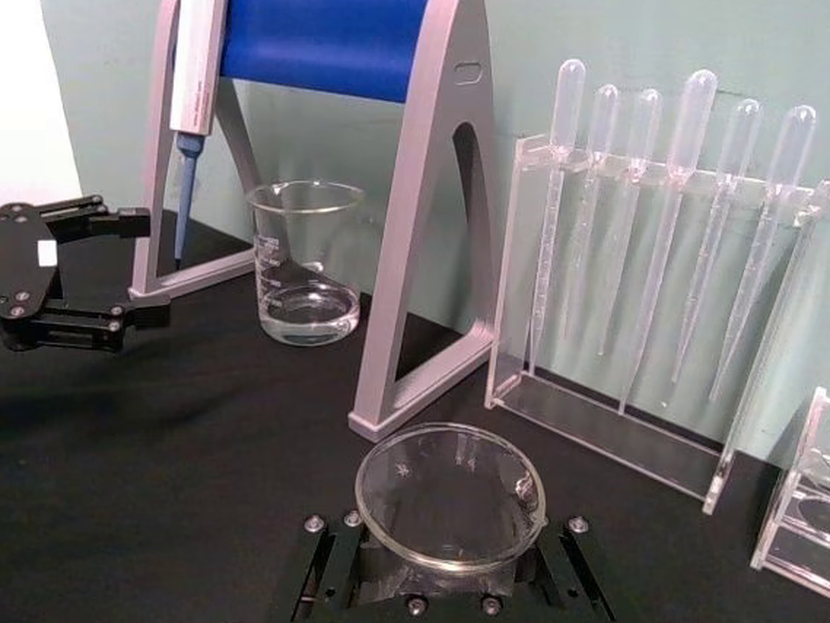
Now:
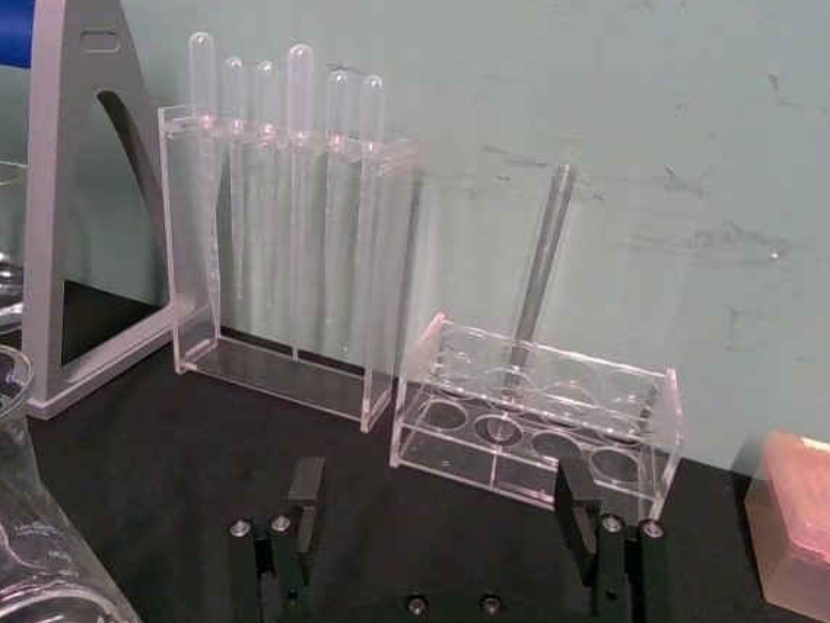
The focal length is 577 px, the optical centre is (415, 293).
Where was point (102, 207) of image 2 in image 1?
hidden
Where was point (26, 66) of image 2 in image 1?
[399, 100]
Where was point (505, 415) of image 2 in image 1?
out of view
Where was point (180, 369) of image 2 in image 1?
[489, 404]
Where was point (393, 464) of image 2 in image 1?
[755, 566]
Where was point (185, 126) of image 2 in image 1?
[541, 158]
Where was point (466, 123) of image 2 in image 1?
out of view
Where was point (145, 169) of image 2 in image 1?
[478, 199]
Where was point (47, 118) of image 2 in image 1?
[416, 152]
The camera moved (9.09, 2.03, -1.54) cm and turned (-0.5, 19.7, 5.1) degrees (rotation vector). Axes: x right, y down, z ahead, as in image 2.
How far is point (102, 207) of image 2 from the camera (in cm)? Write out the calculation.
Match in image 1: hidden, so can't triangulate
Depth by eye: about 49.0 cm
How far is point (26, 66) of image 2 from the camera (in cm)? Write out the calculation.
Match in image 1: (399, 100)
Lens distortion: small
Without the rotation = (399, 100) rotated by (0.5, -19.7, -5.1) degrees = (170, 91)
Shift in x = 170 - 26 = 144 px
Pixels from centre = 170 - 415 = -245 px
Depth = (focal length * move right - pixels from centre * move ahead) / shift = (577 * 9.09 - (-245) * (-1.54)) / 144 = (5244.93 - 377.3) / 144 = 4867.63 / 144 = 33.8 cm
